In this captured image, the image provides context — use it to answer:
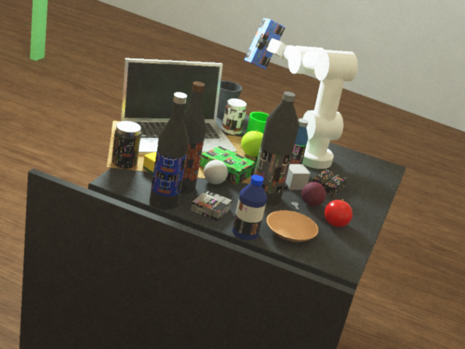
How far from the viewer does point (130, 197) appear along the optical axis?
1800 mm

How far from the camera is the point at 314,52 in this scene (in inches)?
86.75

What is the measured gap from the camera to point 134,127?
190.3cm

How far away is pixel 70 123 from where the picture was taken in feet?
11.673

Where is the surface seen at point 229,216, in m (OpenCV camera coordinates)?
(-0.007, 0.109, 1.807)

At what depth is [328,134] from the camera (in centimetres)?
211.1

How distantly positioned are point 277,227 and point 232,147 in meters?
0.432

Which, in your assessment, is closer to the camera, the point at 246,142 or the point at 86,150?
the point at 246,142

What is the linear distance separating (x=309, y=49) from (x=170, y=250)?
41.34 inches

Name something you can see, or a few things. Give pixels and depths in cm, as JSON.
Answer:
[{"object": "bowl", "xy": [292, 225], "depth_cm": 181.4}, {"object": "bottle", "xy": [250, 209], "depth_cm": 168.1}]

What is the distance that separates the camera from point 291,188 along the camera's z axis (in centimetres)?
199.7

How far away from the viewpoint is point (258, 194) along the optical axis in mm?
1674

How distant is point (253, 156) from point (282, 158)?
0.305 m

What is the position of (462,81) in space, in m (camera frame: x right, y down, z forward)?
(1.455, -0.591, 4.400)

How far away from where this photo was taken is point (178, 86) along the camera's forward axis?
7.230 feet

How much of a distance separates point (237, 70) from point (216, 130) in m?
2.586

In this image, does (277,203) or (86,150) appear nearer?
(277,203)

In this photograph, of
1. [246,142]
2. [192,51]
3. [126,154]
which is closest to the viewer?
[126,154]
